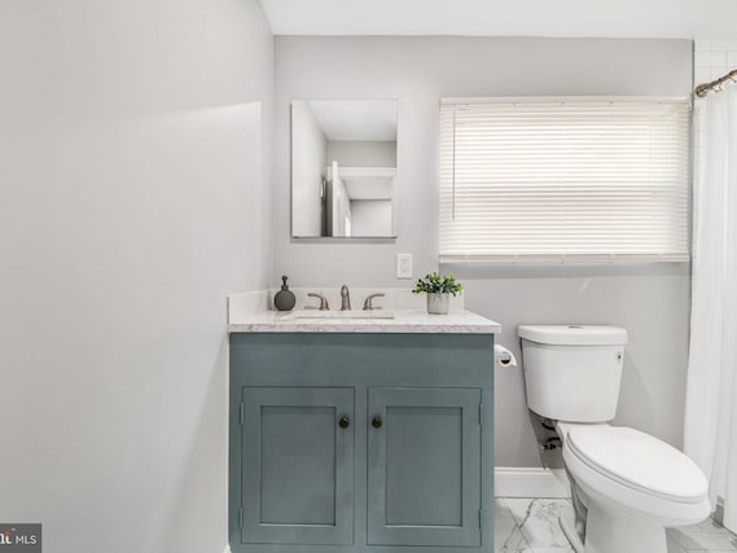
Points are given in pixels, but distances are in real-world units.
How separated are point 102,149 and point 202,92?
56 cm

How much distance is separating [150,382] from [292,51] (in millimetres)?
1803

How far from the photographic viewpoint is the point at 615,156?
2.09 m

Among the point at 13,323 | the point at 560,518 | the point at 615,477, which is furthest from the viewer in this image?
the point at 560,518

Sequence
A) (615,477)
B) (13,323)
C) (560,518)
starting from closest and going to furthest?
(13,323), (615,477), (560,518)

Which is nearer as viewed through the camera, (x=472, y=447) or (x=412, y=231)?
(x=472, y=447)

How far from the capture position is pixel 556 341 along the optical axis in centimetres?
190

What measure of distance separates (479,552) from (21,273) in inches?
63.7

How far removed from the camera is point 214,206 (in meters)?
1.36

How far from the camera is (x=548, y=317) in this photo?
2124 mm

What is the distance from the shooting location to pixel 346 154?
6.93ft

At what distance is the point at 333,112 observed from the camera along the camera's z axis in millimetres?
2112

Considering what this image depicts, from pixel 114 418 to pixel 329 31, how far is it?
1.98 m

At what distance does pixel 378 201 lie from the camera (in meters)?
2.11

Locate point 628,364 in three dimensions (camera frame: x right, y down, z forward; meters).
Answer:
(1.32, 0.45, 2.12)

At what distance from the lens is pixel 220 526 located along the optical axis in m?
1.44

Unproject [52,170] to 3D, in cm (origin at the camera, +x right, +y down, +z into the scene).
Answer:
(-50, -17, 66)

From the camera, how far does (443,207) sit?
2.13m

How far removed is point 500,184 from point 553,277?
548 millimetres

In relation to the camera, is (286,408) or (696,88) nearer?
(286,408)

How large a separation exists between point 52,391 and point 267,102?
1.66m

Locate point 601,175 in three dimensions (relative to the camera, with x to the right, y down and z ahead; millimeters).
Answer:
(1170, -507, 2096)

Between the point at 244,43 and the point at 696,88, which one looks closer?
the point at 244,43
